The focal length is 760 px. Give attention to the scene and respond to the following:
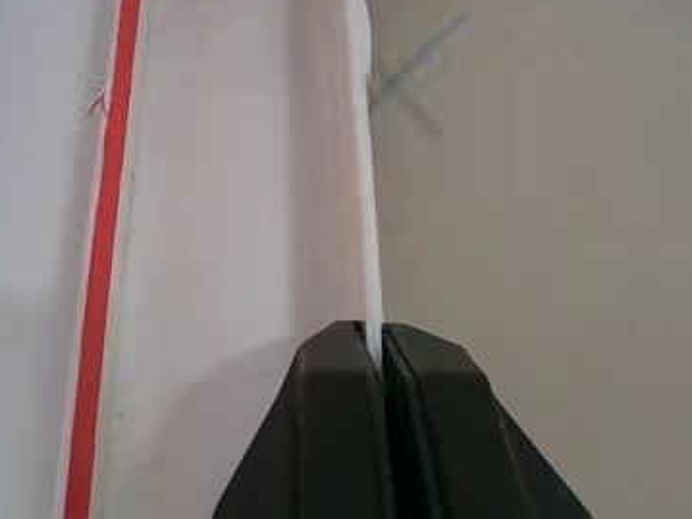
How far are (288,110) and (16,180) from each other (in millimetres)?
49

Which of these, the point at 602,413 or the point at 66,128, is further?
the point at 66,128

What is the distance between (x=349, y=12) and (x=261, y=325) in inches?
2.59

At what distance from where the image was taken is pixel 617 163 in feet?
0.426

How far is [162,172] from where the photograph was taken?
0.424ft

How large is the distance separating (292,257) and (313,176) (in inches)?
0.68

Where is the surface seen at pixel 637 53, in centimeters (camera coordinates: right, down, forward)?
(5.3, -3.8, 14.2)

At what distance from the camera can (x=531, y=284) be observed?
116 millimetres

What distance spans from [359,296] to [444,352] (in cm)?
2.2

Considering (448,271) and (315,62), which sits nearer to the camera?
(448,271)

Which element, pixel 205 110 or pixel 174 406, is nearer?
pixel 174 406

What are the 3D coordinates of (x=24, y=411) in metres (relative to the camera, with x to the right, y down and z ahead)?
(-0.045, 0.021, 0.104)

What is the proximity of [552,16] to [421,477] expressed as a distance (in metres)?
0.105

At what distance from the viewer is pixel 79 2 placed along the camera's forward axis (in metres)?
0.144

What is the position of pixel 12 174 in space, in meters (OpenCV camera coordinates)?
(-0.055, -0.014, 0.124)

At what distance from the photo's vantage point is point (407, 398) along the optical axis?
8.1 centimetres

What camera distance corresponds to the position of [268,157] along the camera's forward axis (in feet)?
0.440

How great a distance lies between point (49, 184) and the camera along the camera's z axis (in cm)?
12.4

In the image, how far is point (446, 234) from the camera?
11.8 centimetres

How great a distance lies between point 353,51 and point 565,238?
5.3 cm

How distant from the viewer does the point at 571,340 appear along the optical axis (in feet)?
0.365
